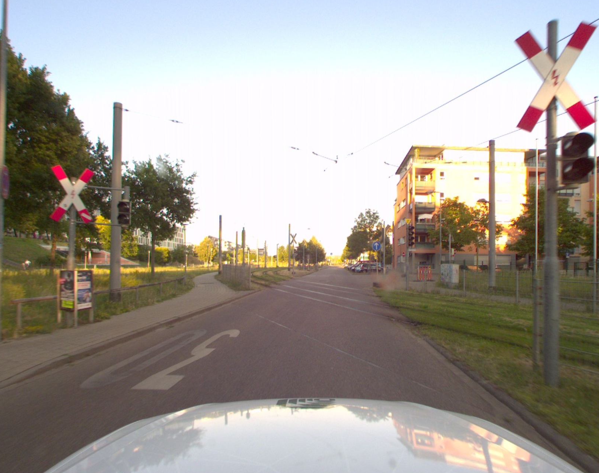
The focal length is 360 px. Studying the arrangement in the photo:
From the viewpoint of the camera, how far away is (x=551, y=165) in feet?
14.2

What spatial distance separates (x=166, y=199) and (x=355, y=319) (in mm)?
23660

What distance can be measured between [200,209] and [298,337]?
89.4 feet

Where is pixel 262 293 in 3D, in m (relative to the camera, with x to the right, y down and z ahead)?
(-1.85, 2.81, 17.69)

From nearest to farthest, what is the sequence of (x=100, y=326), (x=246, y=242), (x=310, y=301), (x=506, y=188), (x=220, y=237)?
(x=100, y=326), (x=310, y=301), (x=246, y=242), (x=220, y=237), (x=506, y=188)

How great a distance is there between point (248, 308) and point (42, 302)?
235 inches

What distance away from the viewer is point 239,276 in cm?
2264

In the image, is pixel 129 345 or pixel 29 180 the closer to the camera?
pixel 129 345

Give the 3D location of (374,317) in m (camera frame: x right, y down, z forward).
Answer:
(2.11, 2.27, 9.98)

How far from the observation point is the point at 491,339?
653cm

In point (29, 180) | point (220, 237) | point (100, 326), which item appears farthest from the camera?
point (220, 237)

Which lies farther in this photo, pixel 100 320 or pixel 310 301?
pixel 310 301

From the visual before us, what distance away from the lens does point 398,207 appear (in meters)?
60.7

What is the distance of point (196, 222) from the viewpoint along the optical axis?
1303 inches

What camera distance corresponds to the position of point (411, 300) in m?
13.4

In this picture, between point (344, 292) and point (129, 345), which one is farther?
point (344, 292)

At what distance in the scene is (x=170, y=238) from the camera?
33.7 m

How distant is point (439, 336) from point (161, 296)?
10.9 meters

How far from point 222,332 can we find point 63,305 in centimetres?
561

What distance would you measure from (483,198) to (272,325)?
13.3 meters

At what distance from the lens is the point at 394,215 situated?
6467 centimetres

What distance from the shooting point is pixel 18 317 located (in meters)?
7.35

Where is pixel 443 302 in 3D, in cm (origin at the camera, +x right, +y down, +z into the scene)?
(535, 246, 1321)
